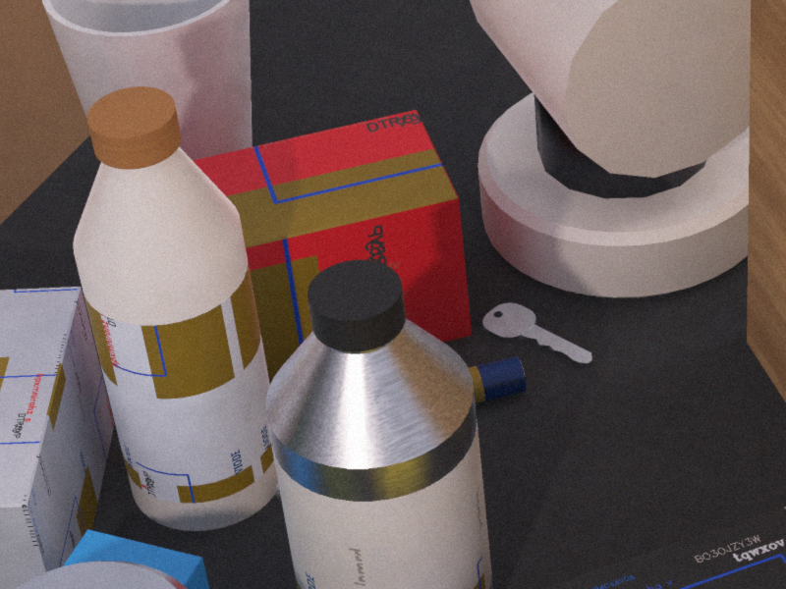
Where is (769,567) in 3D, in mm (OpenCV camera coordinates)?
(126, 91, 720)

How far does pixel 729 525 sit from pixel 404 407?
0.13 metres

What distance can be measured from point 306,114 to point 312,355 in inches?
13.60

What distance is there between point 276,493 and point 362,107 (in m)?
0.26

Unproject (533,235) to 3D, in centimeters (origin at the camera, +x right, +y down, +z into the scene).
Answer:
(5.8, -2.4, 88.7)

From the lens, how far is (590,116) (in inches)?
32.74

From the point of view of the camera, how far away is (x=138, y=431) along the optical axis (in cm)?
78.8

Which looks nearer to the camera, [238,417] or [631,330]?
[238,417]

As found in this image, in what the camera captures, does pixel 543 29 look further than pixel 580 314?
No

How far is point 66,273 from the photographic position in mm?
943

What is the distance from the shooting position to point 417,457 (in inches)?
26.97

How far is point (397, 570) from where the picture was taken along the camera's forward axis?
71.3 centimetres

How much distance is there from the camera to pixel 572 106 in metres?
0.83

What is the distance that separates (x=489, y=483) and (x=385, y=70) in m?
0.29

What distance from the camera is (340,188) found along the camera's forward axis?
0.85 metres

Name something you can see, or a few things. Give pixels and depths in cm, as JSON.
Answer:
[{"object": "bottle", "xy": [174, 320], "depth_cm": 74.8}]

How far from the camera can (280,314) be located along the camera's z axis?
852 millimetres

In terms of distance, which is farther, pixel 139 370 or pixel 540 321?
pixel 540 321
